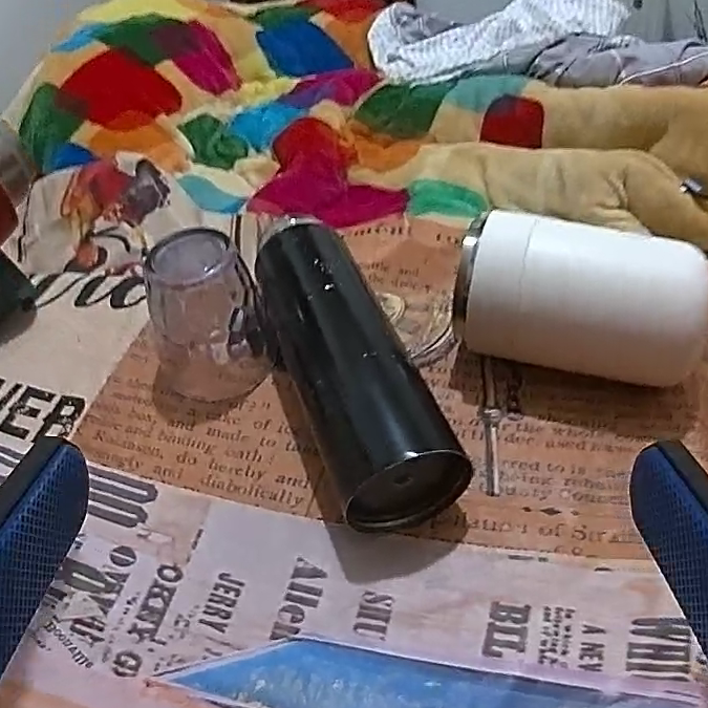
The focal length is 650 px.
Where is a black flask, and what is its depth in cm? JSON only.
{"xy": [362, 369], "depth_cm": 30.7}
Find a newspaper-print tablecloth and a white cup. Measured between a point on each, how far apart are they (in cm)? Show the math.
Newspaper-print tablecloth: at (373, 673), depth ≈ 24.1 cm
White cup: at (583, 306), depth ≈ 31.9 cm
Difference across the image ≈ 19.0 cm
Depth difference = 31.9 - 24.1 = 7.8 cm
Distance = sqrt(difference across the image^2 + depth difference^2) = sqrt(19.0^2 + 7.8^2) = 20.5 cm
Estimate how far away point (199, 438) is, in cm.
35.3
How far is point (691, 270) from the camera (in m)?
0.307
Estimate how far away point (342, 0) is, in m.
1.145
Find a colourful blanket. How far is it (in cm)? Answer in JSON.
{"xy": [373, 116], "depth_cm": 85.1}
